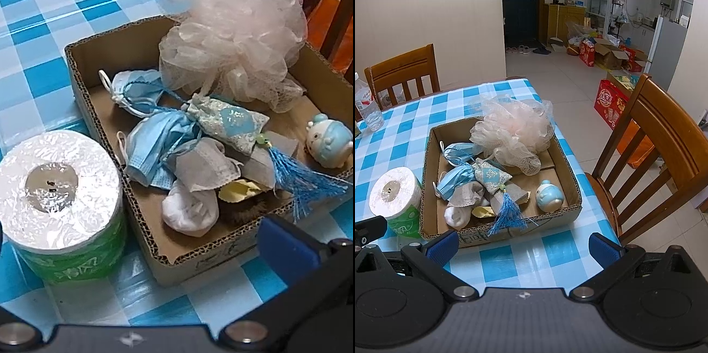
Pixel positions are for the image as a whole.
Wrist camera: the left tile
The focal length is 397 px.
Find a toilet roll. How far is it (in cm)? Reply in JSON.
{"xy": [58, 192], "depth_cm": 27.4}
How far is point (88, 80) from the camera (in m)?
0.440
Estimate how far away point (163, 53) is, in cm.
39.4
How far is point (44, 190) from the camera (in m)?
0.276
